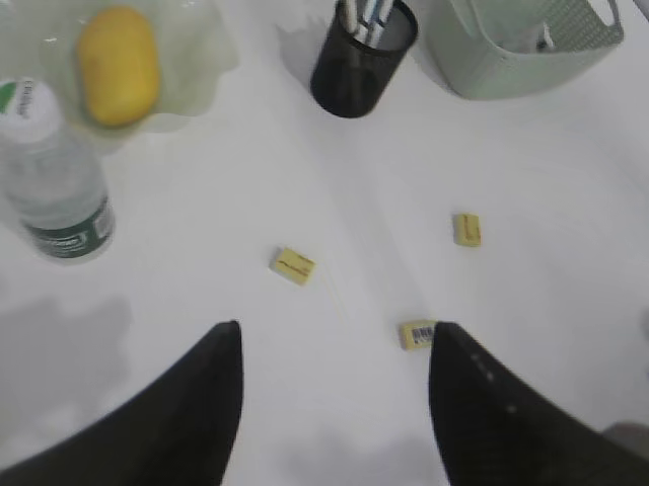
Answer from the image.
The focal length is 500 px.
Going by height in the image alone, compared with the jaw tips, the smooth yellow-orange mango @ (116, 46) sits higher.
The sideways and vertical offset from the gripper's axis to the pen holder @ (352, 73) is 2.1 cm to the right and 3.6 cm up.
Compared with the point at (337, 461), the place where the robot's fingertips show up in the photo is higher.
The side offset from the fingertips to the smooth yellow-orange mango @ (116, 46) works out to 17.9 cm to the left.
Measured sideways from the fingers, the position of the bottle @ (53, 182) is 16.4 cm to the left.
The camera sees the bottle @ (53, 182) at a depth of 29.7 cm.
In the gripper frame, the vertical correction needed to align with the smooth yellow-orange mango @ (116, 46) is 6.1 cm up.
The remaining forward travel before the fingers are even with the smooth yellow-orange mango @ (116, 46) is 34.5 cm.
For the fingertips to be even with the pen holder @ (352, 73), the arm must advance 39.1 cm.
